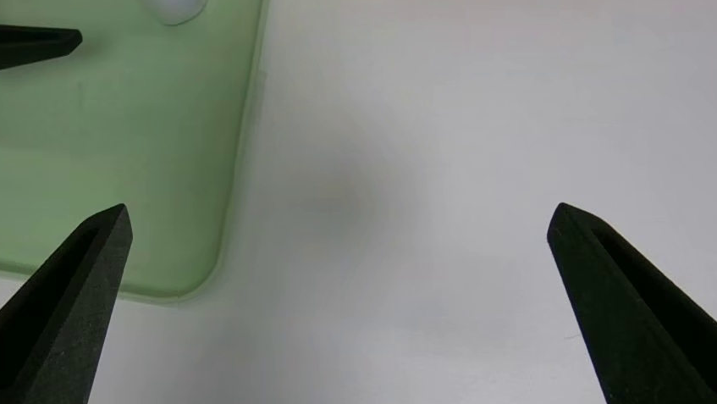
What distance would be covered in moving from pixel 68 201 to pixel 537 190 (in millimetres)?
268

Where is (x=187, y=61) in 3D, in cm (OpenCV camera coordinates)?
(-10.3, -8.4, 32.5)

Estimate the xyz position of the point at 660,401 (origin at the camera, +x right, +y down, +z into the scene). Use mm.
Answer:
(43, 29, 82)

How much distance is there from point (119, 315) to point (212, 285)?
0.058m

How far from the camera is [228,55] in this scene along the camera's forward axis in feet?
1.068

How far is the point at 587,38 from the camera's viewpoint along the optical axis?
0.329m

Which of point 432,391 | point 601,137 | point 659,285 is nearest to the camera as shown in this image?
point 659,285

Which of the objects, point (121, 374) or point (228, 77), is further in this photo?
point (228, 77)

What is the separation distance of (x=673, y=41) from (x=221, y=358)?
304 mm

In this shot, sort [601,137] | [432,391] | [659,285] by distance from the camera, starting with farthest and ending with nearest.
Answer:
[601,137] → [432,391] → [659,285]

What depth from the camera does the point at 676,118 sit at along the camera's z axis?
0.321 meters

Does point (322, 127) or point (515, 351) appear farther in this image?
point (322, 127)

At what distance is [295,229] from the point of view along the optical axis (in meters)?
0.310

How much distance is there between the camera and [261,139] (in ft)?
1.046

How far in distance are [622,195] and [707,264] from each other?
2.15 inches

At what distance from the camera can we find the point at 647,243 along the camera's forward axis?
0.309 meters

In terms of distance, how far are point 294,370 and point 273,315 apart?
0.032m

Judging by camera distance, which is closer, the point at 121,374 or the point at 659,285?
the point at 659,285

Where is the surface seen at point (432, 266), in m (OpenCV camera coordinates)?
(0.040, 0.036, 0.306)

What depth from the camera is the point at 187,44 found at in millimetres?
327

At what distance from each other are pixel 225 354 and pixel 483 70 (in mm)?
216

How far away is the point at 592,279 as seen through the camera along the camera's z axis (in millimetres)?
104

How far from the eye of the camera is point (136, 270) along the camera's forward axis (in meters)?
0.304
